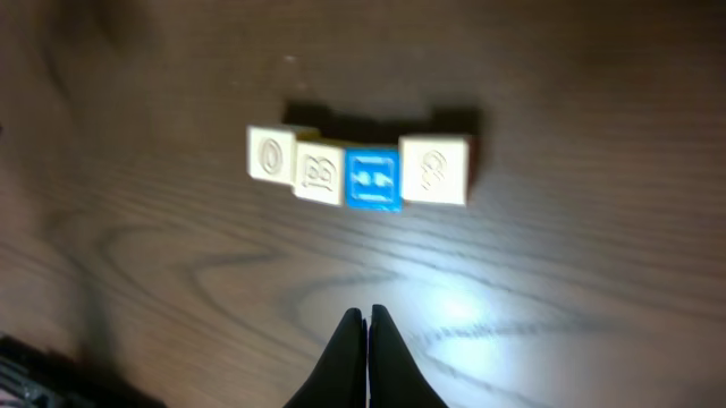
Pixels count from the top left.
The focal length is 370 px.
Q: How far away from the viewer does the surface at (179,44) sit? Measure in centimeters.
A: I'd estimate 25.1 centimeters.
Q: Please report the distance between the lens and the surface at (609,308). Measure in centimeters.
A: Close to 18.0 centimeters.
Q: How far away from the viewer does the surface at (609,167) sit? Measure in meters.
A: I'd estimate 0.167 meters.
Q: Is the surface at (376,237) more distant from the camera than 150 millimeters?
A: Yep
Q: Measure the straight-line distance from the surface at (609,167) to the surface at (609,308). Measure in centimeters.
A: I'd say 7.1 centimeters.
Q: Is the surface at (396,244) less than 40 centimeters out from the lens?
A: Yep
